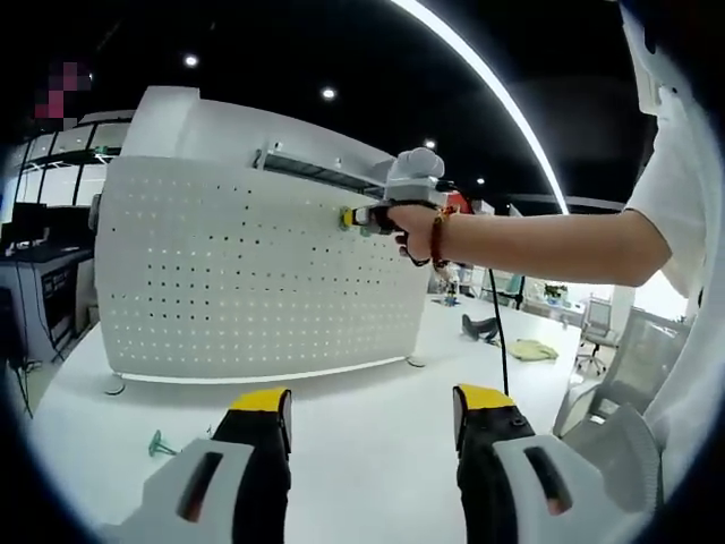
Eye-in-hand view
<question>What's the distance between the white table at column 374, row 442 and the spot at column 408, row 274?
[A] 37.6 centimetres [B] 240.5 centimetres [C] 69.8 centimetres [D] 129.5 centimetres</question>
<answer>[A] 37.6 centimetres</answer>
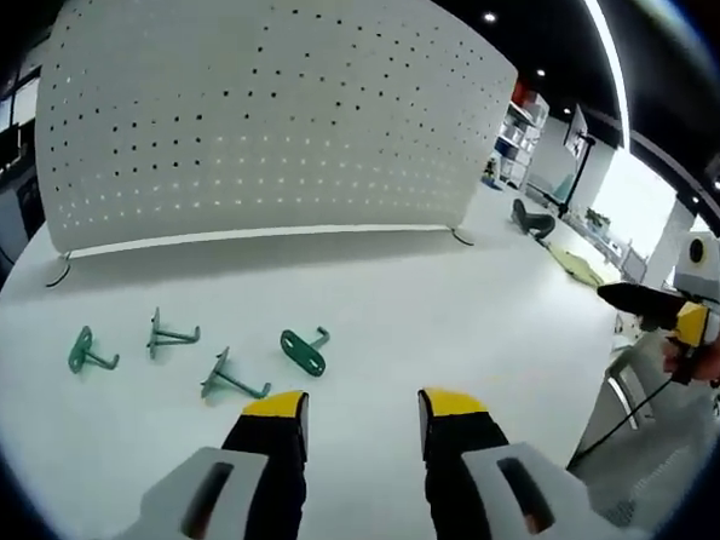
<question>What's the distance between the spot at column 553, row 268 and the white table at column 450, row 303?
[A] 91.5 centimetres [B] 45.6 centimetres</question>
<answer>[B] 45.6 centimetres</answer>
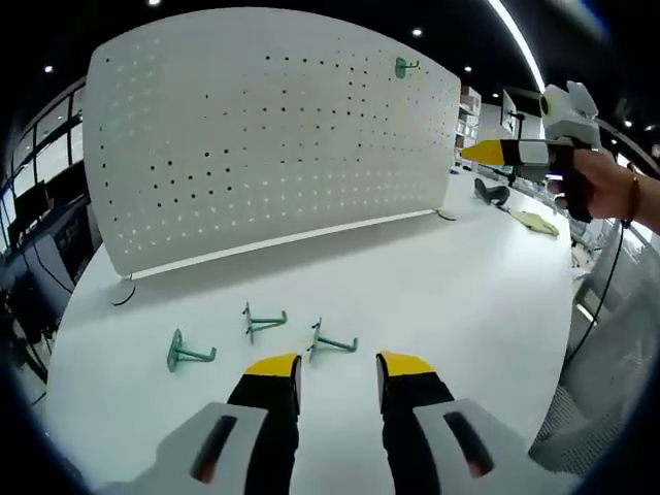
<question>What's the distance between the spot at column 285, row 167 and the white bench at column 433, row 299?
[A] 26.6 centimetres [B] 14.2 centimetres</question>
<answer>[A] 26.6 centimetres</answer>
